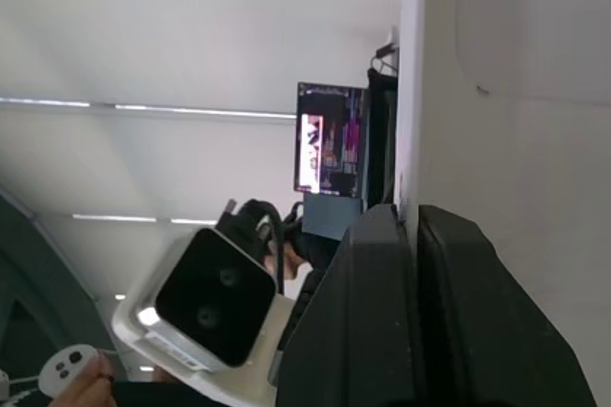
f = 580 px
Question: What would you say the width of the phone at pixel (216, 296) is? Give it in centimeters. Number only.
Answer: 3.9

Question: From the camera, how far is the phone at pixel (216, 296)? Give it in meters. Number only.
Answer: 0.212

